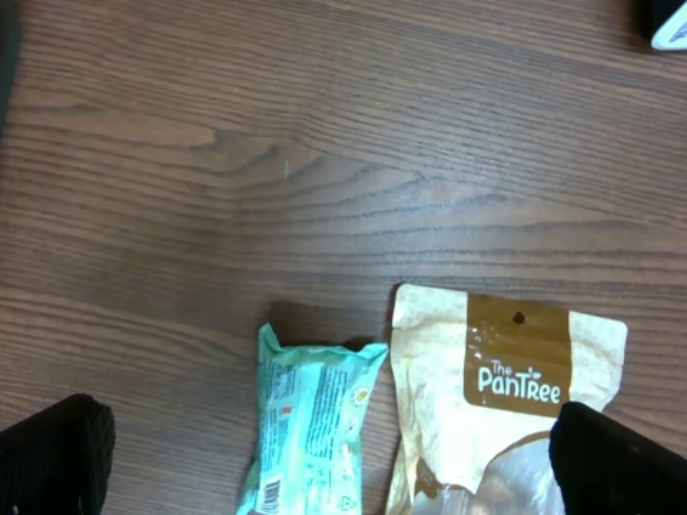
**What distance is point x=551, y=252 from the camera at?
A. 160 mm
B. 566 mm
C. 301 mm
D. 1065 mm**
C. 301 mm

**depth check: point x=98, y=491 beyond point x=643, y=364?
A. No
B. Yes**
A. No

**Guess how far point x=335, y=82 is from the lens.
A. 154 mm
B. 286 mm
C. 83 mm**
B. 286 mm

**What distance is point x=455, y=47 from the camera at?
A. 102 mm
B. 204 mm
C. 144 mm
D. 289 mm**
D. 289 mm

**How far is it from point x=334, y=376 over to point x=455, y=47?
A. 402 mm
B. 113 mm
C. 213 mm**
C. 213 mm

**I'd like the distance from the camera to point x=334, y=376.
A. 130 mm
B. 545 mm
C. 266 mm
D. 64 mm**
C. 266 mm

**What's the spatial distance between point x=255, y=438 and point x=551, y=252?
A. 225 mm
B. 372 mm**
A. 225 mm

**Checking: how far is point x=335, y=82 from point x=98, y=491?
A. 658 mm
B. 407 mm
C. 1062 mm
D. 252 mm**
D. 252 mm

